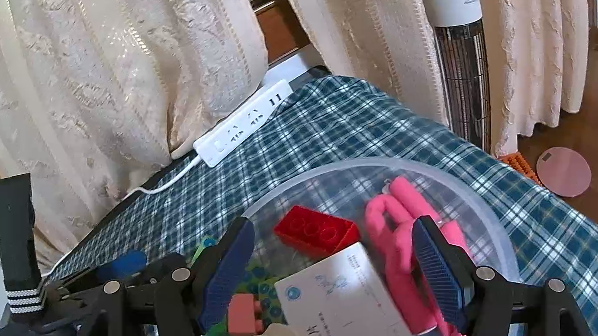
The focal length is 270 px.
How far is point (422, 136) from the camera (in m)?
0.256
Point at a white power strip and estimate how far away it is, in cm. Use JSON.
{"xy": [214, 146], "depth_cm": 38.3}
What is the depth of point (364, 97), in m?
0.359
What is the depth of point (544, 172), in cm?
84.3
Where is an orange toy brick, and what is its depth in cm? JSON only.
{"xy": [242, 324], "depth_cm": 14.3}
